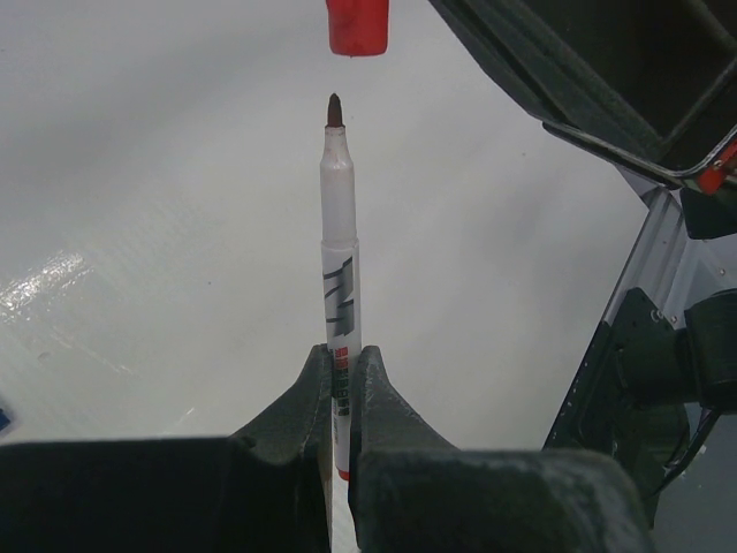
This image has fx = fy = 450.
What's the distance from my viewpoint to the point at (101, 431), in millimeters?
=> roughly 221mm
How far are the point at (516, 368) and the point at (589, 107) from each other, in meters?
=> roughly 0.309m
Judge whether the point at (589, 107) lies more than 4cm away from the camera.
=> yes
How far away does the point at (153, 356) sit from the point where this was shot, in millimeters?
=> roughly 242mm
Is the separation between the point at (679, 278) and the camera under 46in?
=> yes
